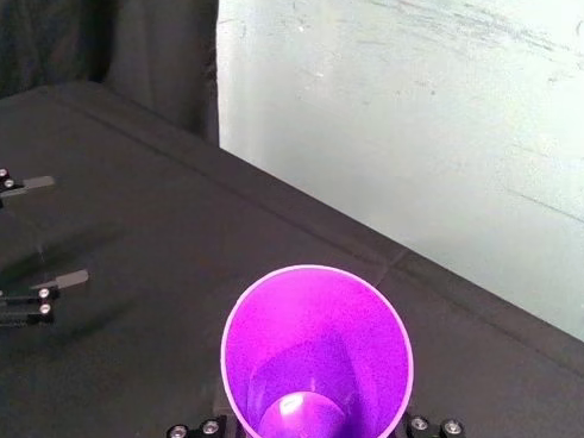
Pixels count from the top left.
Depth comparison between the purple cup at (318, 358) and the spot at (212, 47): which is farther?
spot at (212, 47)

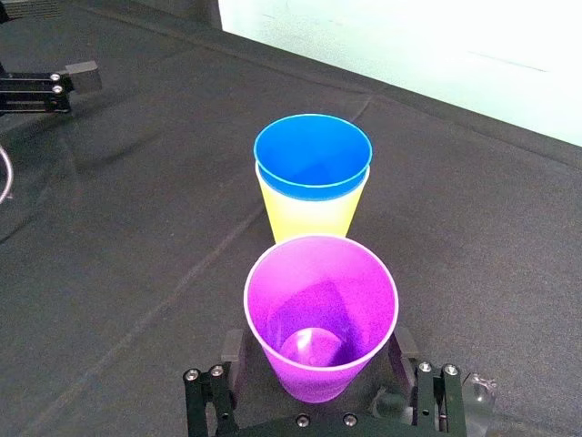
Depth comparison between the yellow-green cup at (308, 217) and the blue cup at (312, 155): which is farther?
blue cup

